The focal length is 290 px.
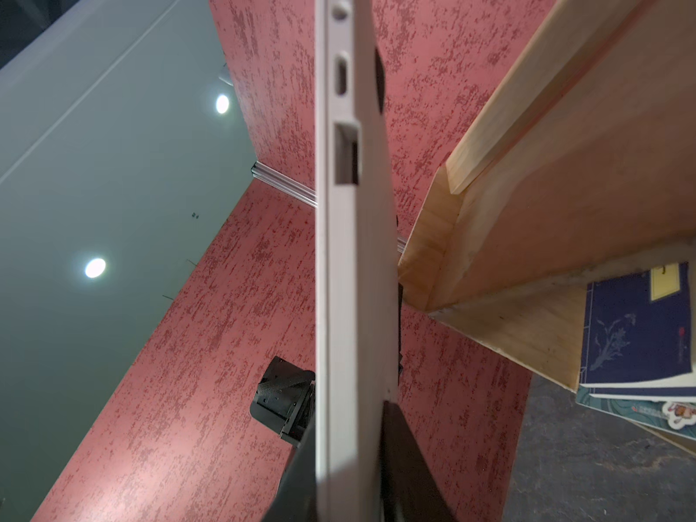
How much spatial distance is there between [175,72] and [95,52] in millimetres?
505

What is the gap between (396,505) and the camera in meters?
0.06

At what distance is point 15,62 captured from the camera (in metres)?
1.15

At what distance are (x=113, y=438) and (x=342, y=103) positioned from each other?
93.2 cm

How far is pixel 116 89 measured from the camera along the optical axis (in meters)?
1.50

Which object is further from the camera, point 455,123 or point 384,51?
point 455,123

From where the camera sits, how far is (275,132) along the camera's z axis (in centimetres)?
72.8

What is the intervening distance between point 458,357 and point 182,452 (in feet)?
2.40

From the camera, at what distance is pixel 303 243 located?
0.89 metres

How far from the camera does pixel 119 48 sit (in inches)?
56.42

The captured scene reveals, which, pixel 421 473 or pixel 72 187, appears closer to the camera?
pixel 421 473

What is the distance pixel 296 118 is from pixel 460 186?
16.13 inches

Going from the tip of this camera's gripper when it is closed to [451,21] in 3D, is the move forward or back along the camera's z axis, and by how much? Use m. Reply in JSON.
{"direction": "forward", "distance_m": 0.261}

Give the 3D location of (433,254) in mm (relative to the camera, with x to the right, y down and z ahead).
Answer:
(120, -9, 408)

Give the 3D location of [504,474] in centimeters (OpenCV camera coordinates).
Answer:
(40.5, 51.5, 75.6)

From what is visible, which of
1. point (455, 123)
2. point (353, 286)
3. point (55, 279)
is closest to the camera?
point (353, 286)

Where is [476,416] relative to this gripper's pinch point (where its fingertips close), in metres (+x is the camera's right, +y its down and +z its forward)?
(0.344, 0.341, 0.692)

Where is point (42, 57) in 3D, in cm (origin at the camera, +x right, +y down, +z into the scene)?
(-121.0, -75.2, 117.3)

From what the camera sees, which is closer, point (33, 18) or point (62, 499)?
point (62, 499)

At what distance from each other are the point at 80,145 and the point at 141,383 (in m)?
1.34

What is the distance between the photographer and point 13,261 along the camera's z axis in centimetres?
139.0

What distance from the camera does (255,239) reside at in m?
0.87

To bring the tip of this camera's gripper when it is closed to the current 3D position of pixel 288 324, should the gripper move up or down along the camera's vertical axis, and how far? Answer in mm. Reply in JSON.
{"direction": "down", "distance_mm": 111}

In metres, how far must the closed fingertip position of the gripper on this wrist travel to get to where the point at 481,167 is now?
0.36

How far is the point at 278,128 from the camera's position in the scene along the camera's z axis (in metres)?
0.71

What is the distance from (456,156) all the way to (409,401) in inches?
24.00

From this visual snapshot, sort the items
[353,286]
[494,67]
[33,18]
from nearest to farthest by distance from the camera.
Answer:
[353,286]
[494,67]
[33,18]
